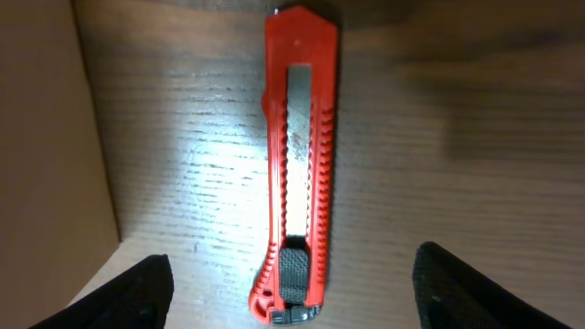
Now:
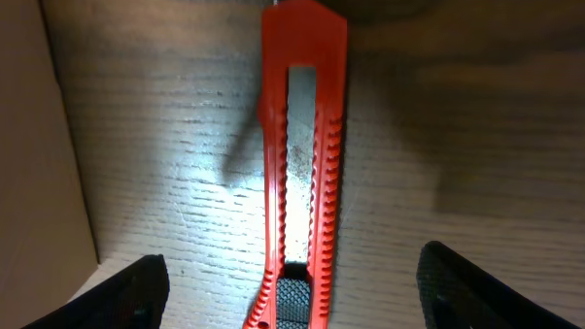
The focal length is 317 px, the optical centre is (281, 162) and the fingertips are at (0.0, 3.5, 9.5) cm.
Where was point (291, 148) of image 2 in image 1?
[290, 134]
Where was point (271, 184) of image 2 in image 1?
[274, 167]
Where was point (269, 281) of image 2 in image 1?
[273, 253]
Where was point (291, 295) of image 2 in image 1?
[292, 264]
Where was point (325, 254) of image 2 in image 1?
[321, 226]
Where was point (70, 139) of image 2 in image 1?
[97, 131]
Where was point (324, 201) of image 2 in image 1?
[319, 180]
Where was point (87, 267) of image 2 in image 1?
[109, 246]
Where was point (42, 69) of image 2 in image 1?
[76, 70]
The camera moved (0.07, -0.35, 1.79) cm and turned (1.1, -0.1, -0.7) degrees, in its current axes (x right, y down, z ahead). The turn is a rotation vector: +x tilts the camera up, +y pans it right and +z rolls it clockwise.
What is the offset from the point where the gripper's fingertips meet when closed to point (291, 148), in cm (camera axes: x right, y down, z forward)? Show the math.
Same point in image 1: (290, 134)
Lens distortion: small
Corrected for the turn = (290, 134) rotated by (-1.1, 0.1, 0.7) degrees = (291, 140)
Parallax in y = 140 - 148 = -8 px, too small to triangulate
Depth by eye ~ 10.2 cm
Right of the camera = (x - centre x) * depth / focal length = (291 - 281) * 10.2 / 317 = 0.3 cm
Down from the camera = (y - centre y) * depth / focal length = (148 - 162) * 10.2 / 317 = -0.5 cm
Offset = (right, down, depth) - fingertips = (0.3, -0.5, 10.2) - (0.0, 3.5, 9.5) = (0.3, -4.0, 0.7) cm
Between the fingers? no
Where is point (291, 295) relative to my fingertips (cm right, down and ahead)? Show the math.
Same point in image 1: (292, 264)
Lens distortion: small
Corrected for the turn = (292, 264) rotated by (-1.1, 0.1, 0.7) degrees = (291, 271)
Parallax in y = 271 - 295 = -24 px
Pixels from centre = 271 - 162 = 109 px
Depth = (focal length * move down - pixels from centre * move ahead) / parallax = (317 * (-0.35) - 109 * 1.79) / (-24) = (-110.95 - 195.11) / (-24) = -306.06 / (-24) = 12.8 cm
Right of the camera = (x - centre x) * depth / focal length = (291 - 281) * 12.8 / 317 = 0.4 cm
Down from the camera = (y - centre y) * depth / focal length = (295 - 162) * 12.8 / 317 = 5.4 cm
Offset = (right, down, depth) - fingertips = (0.4, 5.4, 12.8) - (0.0, 3.5, 9.5) = (0.4, 1.9, 3.3) cm
Between the fingers? no
